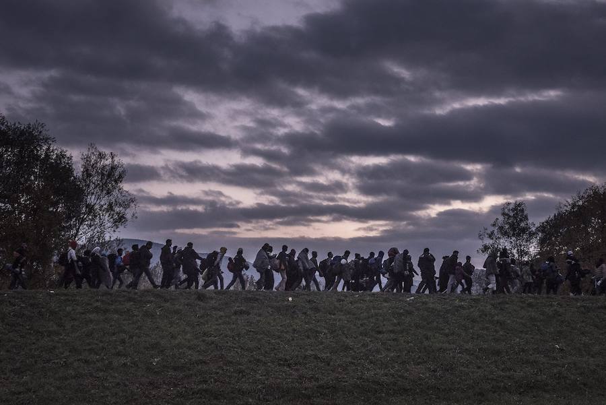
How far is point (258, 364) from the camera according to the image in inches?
926

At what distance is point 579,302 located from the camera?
108ft

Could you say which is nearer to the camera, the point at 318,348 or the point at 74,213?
the point at 318,348

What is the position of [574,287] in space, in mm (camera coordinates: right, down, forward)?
(15425, 4829, 35750)

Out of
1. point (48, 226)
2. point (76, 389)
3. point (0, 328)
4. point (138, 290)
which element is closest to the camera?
point (76, 389)

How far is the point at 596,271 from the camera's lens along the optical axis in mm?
35594

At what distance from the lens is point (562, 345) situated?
2734cm

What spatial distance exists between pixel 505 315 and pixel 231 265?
560 inches

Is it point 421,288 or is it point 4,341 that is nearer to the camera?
point 4,341

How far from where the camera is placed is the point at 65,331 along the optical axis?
24.6 m

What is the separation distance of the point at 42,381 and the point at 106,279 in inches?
438

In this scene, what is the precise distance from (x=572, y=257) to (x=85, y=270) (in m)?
26.1

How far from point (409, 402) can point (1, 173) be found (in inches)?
1456

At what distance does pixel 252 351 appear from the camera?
2456 centimetres

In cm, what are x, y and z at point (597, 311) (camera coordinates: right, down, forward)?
(1482, 549, 3159)

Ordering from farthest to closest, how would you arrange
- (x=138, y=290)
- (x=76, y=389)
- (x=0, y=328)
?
1. (x=138, y=290)
2. (x=0, y=328)
3. (x=76, y=389)

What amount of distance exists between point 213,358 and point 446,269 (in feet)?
52.8

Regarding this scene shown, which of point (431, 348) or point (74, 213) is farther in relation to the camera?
point (74, 213)

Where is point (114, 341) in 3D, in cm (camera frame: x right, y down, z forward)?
(-724, 535, 2409)

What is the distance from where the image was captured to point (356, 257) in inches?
1475

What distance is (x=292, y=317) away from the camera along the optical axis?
28.6m

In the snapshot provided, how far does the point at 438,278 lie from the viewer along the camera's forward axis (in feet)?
116

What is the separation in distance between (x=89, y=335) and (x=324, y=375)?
9.31m
